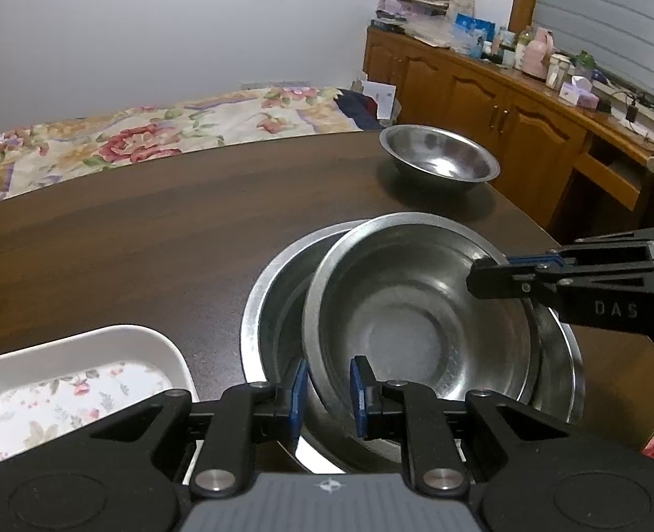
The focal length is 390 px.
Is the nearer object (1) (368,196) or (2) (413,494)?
(2) (413,494)

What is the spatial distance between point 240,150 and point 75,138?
1.045 metres

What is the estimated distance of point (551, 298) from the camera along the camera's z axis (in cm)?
15.8

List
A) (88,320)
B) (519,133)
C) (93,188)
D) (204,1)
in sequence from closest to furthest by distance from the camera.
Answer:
1. (88,320)
2. (93,188)
3. (519,133)
4. (204,1)

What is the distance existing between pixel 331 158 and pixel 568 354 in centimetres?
33.5

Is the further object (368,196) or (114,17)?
(114,17)

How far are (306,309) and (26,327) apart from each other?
8.53 inches

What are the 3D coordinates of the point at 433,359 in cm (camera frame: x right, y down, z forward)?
(6.1, 5.3, 20.9)

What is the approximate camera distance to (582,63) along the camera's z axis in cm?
120.5

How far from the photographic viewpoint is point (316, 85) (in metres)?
2.243

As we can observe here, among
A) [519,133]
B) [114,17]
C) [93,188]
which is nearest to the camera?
[93,188]

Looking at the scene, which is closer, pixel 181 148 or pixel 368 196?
pixel 368 196

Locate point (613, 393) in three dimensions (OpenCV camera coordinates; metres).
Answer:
(0.214, 0.093, 0.217)

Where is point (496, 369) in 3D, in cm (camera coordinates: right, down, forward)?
(9.3, 5.7, 19.3)

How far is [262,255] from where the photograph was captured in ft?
0.978

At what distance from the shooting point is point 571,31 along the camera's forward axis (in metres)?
1.318

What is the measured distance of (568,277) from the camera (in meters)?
0.154

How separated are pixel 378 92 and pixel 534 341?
2.148 m

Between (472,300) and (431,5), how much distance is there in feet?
7.395

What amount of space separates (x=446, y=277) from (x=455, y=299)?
0.014m

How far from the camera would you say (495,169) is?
1.254 ft

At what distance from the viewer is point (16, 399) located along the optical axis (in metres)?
0.157

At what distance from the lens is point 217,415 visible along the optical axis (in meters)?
0.086
